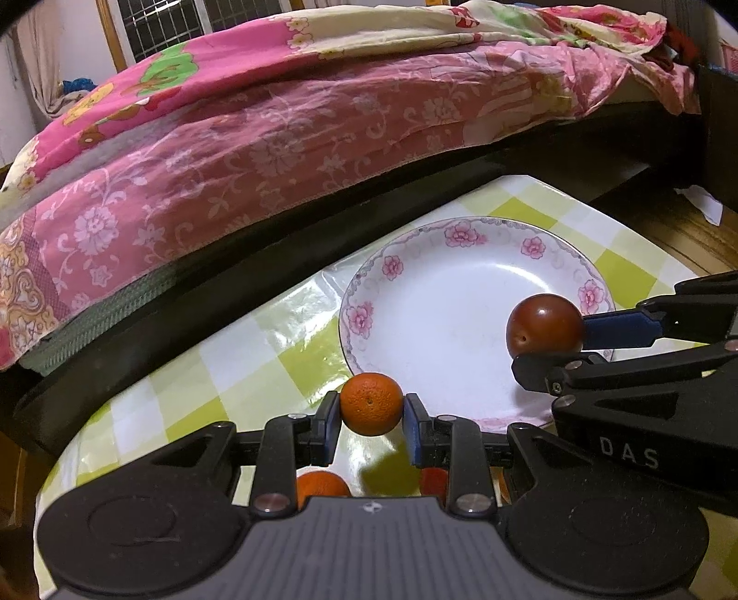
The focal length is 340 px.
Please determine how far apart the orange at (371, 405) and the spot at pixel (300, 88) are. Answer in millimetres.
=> 262 millimetres
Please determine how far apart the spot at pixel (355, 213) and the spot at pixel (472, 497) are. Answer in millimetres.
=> 268 millimetres
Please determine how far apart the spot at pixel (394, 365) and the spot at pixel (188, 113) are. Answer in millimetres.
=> 271 millimetres
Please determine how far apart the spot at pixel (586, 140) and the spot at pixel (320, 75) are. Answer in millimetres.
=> 408 millimetres
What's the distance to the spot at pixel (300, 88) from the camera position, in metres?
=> 0.241 metres
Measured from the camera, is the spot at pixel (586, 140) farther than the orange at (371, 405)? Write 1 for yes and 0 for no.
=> 1
